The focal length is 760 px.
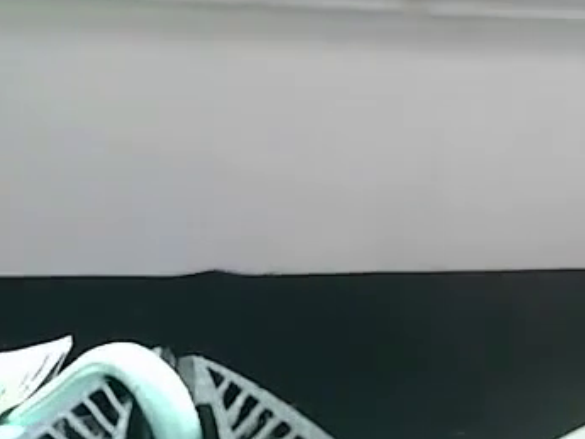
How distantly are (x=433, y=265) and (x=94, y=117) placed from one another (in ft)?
1.103

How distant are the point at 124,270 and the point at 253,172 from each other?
143 mm

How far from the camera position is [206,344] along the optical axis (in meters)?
0.597

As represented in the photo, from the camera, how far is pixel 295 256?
66.6 cm

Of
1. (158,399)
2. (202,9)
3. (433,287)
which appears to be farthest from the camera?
(433,287)

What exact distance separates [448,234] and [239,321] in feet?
0.669

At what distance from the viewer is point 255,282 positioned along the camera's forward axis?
66.3 centimetres

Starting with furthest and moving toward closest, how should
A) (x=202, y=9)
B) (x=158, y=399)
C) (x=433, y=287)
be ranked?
(x=433, y=287) > (x=202, y=9) > (x=158, y=399)

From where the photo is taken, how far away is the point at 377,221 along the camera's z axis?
0.661 metres

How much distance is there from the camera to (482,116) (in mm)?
615

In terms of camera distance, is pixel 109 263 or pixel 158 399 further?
pixel 109 263

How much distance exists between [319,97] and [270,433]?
0.473 metres

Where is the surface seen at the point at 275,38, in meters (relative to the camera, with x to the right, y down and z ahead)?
(-0.012, -0.123, 0.530)

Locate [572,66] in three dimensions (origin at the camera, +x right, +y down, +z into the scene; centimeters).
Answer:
(21.0, -11.4, 60.3)

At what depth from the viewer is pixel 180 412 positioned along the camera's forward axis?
0.394ft

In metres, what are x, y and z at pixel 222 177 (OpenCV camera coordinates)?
(-0.054, -0.033, 0.595)

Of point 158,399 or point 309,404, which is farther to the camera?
point 309,404

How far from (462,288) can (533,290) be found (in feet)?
0.215

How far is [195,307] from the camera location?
629 millimetres

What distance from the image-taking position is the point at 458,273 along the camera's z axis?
71.1cm

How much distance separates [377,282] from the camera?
0.687 m

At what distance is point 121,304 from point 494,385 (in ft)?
0.999
